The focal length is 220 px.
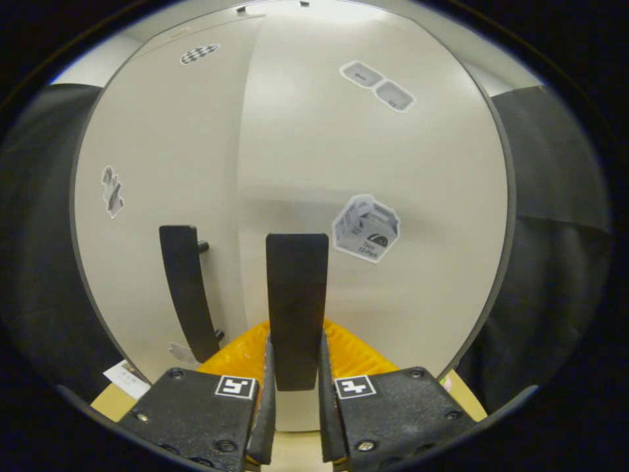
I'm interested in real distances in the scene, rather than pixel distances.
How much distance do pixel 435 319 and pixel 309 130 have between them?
21.0 cm

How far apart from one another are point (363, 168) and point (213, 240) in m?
0.123

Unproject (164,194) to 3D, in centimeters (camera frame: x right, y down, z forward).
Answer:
(-11.9, -3.9, 13.3)

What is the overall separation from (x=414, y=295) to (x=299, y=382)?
0.382ft

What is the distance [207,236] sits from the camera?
0.142m

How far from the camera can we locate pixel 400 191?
137 mm

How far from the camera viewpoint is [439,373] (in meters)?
0.182

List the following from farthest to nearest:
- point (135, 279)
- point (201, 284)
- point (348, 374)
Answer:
point (135, 279) → point (201, 284) → point (348, 374)

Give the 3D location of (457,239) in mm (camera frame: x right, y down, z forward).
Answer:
(120, 2, 146)

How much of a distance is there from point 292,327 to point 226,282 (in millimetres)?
74

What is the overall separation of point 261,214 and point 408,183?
4.23 inches

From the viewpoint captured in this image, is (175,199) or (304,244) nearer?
(304,244)

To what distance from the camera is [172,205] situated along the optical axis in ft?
0.444

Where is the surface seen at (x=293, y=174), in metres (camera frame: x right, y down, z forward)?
(-0.013, -0.046, 0.134)

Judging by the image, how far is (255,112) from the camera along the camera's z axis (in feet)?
0.408

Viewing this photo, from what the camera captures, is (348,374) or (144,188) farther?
(144,188)

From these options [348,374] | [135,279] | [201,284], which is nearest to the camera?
[348,374]

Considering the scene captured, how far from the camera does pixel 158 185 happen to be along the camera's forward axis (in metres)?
0.131

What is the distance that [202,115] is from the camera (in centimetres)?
12.4

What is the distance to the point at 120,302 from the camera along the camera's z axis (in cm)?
15.1

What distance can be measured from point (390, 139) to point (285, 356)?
179 mm

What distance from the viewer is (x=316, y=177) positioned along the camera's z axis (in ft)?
0.442

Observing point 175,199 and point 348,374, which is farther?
point 175,199
